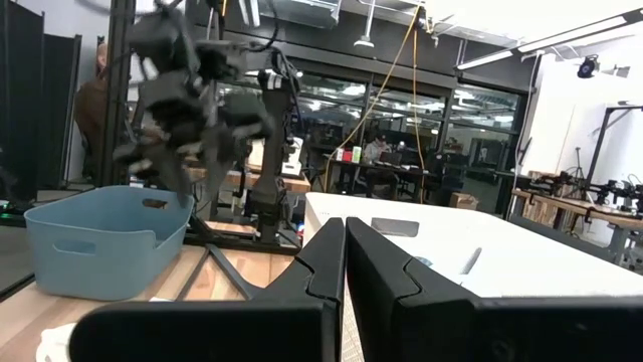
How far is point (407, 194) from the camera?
4.897 m

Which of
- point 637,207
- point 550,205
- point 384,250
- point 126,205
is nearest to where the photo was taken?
point 384,250

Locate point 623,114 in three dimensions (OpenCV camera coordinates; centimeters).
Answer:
(326.5, -70.2, 346.8)

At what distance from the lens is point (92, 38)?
11.278 feet

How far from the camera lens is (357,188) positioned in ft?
15.848

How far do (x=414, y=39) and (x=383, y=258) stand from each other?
543.6 centimetres

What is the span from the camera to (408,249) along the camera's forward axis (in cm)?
49.9

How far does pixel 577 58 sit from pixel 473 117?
1.429m

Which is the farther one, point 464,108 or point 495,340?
point 464,108

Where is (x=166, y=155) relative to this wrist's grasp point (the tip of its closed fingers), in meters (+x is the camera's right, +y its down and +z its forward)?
(-0.187, -0.046, 0.265)

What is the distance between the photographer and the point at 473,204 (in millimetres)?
5013

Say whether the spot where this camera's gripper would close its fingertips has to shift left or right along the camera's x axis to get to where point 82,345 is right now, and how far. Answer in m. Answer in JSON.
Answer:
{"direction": "left", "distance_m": 0.036}

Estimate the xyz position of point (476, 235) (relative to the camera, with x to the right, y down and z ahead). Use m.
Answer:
(0.245, 0.088, 0.506)

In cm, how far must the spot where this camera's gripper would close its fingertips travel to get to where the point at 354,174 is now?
470.6

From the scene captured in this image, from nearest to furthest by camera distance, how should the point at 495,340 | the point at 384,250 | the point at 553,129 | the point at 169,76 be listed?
the point at 495,340 → the point at 384,250 → the point at 169,76 → the point at 553,129

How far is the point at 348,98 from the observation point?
492.1 centimetres

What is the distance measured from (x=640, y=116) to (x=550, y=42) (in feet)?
4.880

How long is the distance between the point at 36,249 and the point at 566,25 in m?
5.381

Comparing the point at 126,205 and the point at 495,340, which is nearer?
the point at 495,340

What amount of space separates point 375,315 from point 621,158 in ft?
15.305

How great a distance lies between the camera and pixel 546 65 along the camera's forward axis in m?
4.486

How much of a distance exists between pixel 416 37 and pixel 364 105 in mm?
1273

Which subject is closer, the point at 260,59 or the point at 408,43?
the point at 260,59

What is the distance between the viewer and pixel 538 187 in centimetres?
359.8

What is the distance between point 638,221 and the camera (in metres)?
2.497

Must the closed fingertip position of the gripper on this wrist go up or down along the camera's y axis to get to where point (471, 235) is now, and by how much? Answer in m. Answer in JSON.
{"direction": "down", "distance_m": 0.069}

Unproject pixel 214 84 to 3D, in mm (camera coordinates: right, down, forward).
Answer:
(-144, -130, 447)
